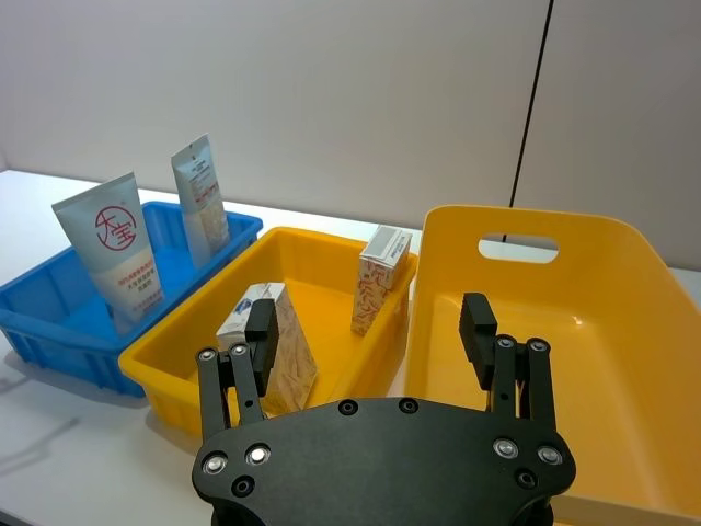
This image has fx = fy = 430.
Point (x=360, y=198) lies at roughly 661 millimeters from the camera.
Going straight from point (x=20, y=114) to point (x=587, y=244) covers 954 millimeters.
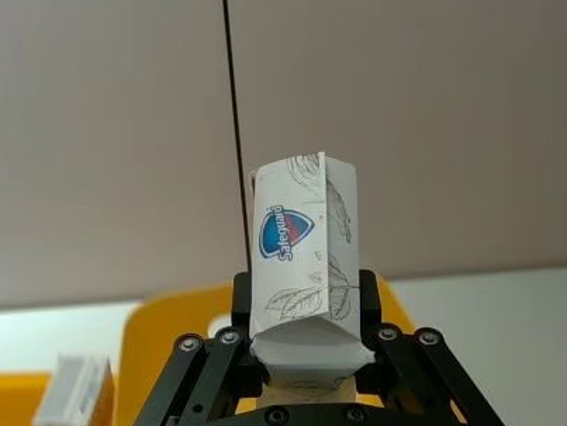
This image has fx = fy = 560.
Point (x=343, y=7) lies at roughly 482 millimeters from the camera.
Going straight from point (x=367, y=193) to point (x=173, y=153) covers 201 millimeters.
